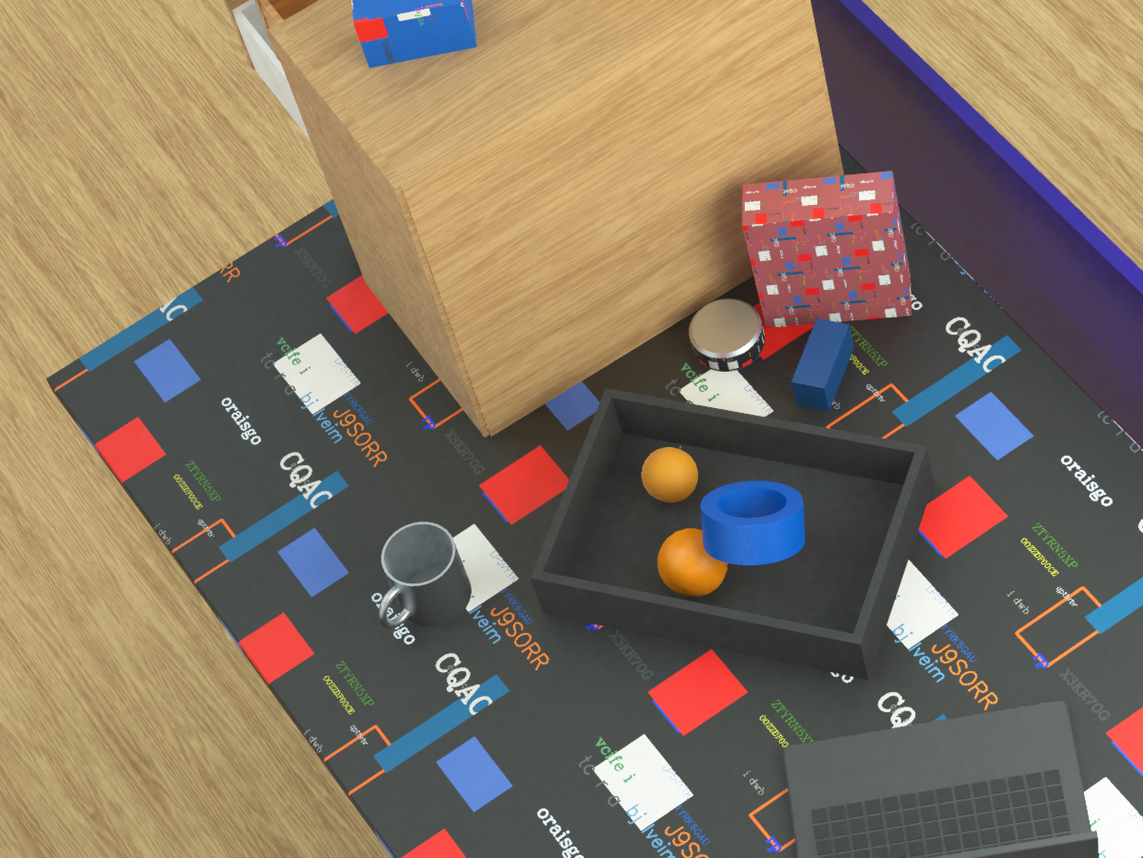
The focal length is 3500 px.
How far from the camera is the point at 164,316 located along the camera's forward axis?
425.5 centimetres

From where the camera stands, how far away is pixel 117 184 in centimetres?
520.9

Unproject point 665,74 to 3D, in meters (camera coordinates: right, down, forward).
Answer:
(0.102, -0.383, 3.791)

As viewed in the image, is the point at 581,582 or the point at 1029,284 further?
the point at 1029,284

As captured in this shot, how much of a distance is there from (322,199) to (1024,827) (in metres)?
1.858

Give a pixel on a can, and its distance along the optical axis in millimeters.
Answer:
[727, 335], 4039 millimeters

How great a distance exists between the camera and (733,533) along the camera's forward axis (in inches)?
148.06

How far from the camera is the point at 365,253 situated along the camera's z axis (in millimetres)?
4103

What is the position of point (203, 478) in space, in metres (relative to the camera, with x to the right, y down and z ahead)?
(-0.432, 0.058, 4.105)

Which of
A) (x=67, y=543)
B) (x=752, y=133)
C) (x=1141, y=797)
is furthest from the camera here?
(x=67, y=543)

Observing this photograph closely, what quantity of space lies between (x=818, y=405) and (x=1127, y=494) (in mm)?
370

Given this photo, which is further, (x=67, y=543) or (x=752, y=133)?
(x=67, y=543)

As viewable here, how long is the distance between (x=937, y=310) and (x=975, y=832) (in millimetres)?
688

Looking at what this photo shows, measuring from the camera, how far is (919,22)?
200.82 inches

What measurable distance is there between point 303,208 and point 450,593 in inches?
53.14

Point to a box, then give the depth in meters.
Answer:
(412, 29), 3.746 meters

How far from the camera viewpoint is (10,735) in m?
4.688

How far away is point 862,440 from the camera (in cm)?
387.3

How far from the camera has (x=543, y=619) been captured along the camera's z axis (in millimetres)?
3907
